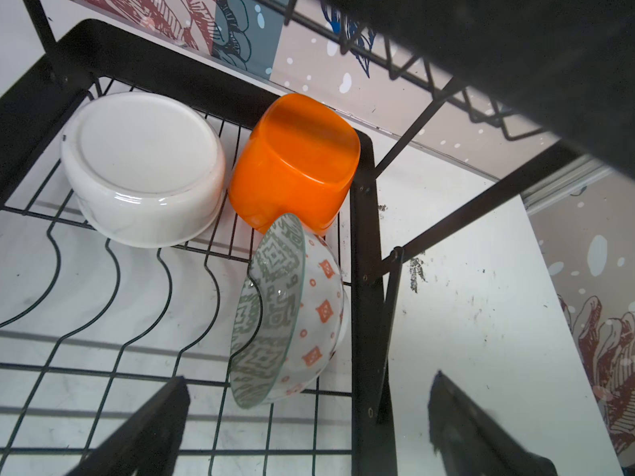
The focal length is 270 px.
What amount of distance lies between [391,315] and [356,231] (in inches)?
4.34

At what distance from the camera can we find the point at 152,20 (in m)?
0.356

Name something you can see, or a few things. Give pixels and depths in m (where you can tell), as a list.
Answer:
- patterned bowl (288,314)
- rack (364,268): 0.256 m

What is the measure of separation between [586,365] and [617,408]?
57mm

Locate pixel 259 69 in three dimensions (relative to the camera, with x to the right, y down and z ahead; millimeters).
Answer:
(-88, -240, 405)

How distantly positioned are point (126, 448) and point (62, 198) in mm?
235

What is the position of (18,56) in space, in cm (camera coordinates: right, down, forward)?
(-29.1, -16.6, 25.1)

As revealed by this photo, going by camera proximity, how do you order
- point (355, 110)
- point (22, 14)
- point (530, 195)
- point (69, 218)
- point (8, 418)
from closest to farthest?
point (8, 418) < point (69, 218) < point (22, 14) < point (355, 110) < point (530, 195)

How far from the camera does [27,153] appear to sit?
0.186 metres

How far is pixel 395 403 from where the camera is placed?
261 mm

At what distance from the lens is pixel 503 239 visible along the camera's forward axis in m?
0.454

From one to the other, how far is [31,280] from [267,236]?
167mm

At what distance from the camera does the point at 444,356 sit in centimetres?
30.8

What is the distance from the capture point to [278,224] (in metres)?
0.208

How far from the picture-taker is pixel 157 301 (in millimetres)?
211

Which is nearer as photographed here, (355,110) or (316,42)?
(316,42)

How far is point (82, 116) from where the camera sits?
0.173 metres

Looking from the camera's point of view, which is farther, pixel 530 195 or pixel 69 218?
pixel 530 195
